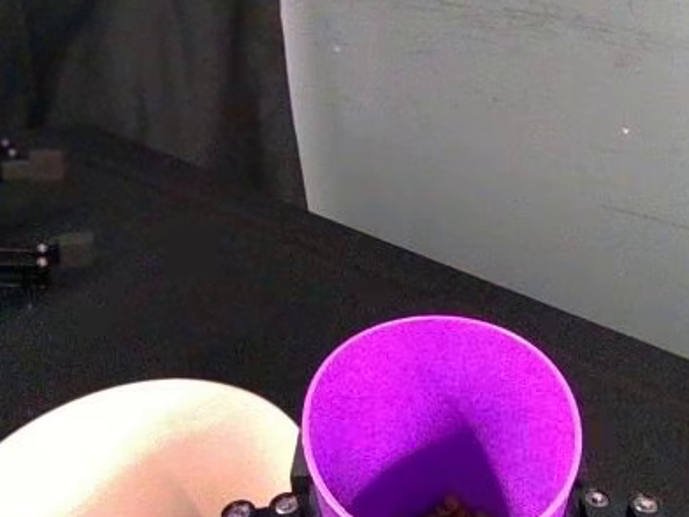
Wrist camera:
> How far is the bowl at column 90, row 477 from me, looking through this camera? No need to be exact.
Estimated at 31 centimeters.
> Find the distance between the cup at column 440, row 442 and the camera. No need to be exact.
17 centimeters.
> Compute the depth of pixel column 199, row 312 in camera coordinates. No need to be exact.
The camera is 51 centimeters from pixel column 199, row 312.
